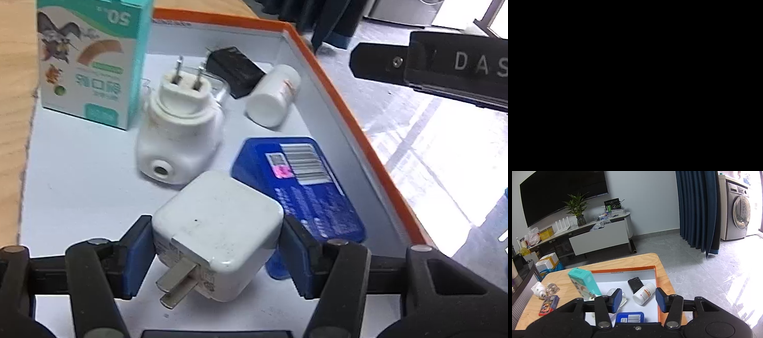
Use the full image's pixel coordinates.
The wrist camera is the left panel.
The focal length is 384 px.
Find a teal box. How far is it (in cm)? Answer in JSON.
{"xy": [92, 48], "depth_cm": 22.4}
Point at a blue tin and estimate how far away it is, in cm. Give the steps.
Position in the image: (302, 187)
Edge pixels: (247, 139), (362, 222)
Size in pixels = sqrt((362 - 247)**2 + (222 - 139)**2) = 142 px
Real size ~ 9.0 cm
Depth = focal length * real size / size in pixels = 384 * 9.0 / 142 = 24.3 cm
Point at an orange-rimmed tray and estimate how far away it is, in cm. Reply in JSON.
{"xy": [343, 106], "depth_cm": 28.8}
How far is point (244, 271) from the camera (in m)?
0.126
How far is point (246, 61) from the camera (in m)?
0.335
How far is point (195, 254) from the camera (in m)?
0.124
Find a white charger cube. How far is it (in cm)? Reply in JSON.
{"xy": [217, 236], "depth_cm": 13.0}
